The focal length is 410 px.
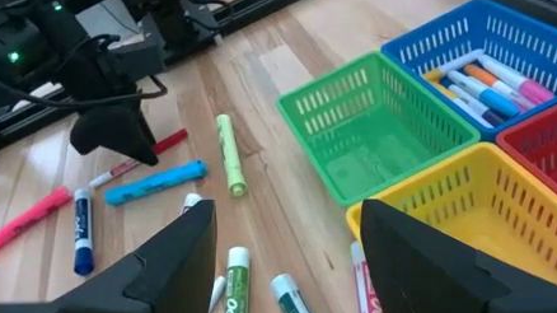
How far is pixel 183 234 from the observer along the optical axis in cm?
8.3

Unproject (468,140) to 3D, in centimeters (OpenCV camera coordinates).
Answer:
(13.8, -1.2, 31.1)

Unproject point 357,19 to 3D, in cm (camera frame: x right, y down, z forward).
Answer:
(10.6, -18.5, 56.1)

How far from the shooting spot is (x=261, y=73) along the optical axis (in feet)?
1.802

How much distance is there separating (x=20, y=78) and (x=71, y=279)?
20.2cm

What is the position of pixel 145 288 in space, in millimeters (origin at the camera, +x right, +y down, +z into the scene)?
(-20, 20, 61)

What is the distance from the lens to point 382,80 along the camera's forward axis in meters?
0.413

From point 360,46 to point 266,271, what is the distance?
0.310m

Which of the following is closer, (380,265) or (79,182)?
(380,265)

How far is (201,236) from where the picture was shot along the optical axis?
0.084 m

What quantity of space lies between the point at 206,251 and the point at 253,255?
0.908 feet

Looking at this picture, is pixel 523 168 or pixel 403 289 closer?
pixel 403 289

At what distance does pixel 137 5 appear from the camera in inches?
22.77

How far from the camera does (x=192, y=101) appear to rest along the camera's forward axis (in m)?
0.556

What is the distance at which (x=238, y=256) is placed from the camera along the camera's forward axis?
34.3cm

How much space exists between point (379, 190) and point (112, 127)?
0.936ft

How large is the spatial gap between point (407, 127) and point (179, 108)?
303 mm

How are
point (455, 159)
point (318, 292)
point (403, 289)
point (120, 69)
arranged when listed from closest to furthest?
point (403, 289) < point (455, 159) < point (318, 292) < point (120, 69)

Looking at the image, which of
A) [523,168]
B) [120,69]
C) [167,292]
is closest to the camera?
[167,292]

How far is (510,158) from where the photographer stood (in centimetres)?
27.7

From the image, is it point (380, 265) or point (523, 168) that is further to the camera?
point (523, 168)

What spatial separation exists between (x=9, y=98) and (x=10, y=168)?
0.990 feet

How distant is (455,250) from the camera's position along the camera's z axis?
0.077 m
